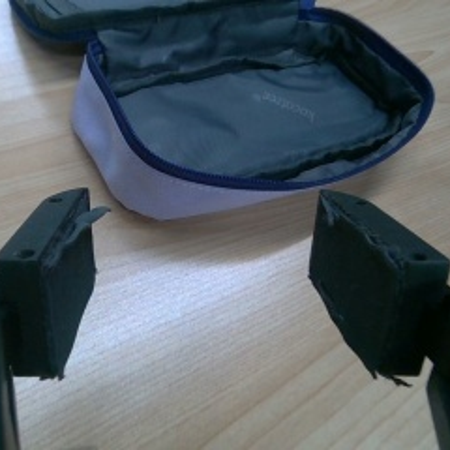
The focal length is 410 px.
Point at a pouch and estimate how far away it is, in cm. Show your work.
Location: (248, 98)
Opposite edges: (74, 109), (430, 109)
Apparent size = 430 - 74 = 356 px
Actual size ≈ 21.2 cm
Depth = focal length · actual size / apparent size = 410 · 21.2 / 356 = 24.4 cm
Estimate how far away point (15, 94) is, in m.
0.24
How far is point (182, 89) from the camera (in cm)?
26.0
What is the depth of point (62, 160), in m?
0.22
